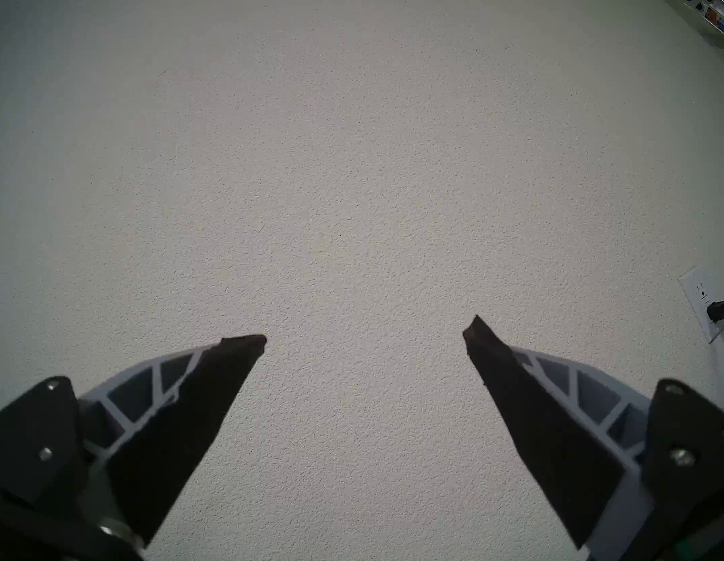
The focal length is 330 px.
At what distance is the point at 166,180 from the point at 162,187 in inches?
0.48

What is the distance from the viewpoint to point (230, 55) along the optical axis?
50.8 centimetres

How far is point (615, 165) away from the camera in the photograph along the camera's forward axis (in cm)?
48.8

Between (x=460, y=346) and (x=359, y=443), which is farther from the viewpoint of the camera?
(x=460, y=346)

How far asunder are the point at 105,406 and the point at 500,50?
765 mm

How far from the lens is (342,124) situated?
470 millimetres

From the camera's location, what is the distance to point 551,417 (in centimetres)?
7.1

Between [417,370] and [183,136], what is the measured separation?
17.82 inches

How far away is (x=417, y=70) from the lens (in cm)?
52.4

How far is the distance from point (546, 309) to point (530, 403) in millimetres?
367

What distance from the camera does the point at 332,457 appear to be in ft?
1.069

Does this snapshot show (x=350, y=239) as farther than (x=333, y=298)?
Yes

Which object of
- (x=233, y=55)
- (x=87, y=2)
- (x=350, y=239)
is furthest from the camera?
(x=87, y=2)

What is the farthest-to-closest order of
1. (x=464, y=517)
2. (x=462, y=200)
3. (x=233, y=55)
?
1. (x=233, y=55)
2. (x=462, y=200)
3. (x=464, y=517)

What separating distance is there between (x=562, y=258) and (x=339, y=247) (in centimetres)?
29.7

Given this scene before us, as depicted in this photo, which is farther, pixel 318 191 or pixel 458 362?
pixel 318 191

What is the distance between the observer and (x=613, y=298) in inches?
15.95

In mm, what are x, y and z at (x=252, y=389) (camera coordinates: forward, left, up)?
(342, 114, -115)

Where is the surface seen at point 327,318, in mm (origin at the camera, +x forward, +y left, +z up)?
(373, 39, -43)

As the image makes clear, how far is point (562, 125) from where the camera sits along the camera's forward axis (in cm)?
50.8

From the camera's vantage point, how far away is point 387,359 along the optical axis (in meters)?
0.362

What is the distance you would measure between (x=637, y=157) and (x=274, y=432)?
708 mm

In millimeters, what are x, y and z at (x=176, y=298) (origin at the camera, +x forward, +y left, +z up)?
(367, 214, -23)
